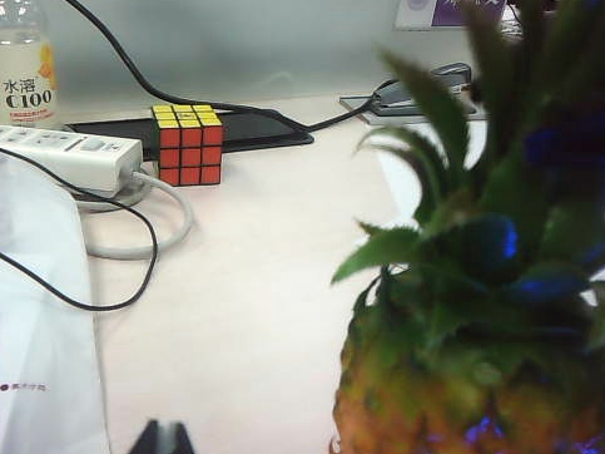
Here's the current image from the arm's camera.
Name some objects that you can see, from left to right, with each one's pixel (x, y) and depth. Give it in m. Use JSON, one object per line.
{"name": "rubik's cube", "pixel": [189, 138], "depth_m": 0.496}
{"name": "black flat tablet", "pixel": [242, 132], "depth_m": 0.623}

